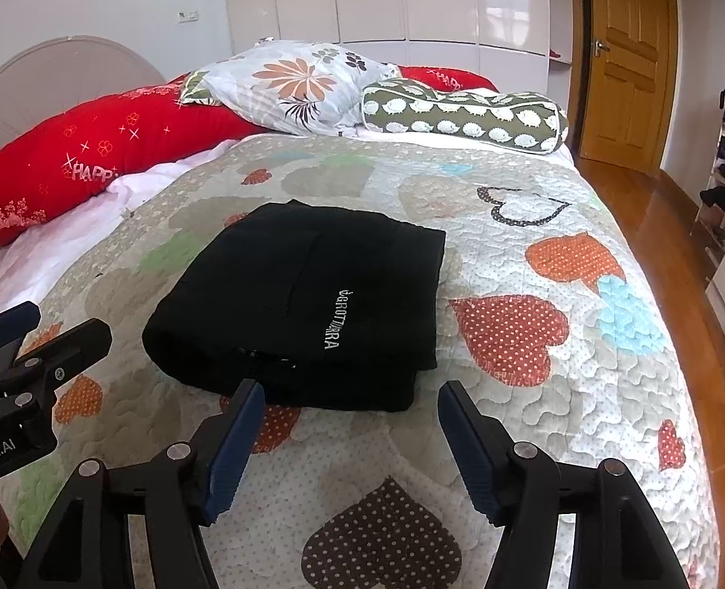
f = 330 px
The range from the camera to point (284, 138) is 61.2 cm.
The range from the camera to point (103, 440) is 17.0 cm.
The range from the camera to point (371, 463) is 16.9 cm.
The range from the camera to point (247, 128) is 68.1 cm.
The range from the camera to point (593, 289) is 24.4 cm.
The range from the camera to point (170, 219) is 41.4 cm.
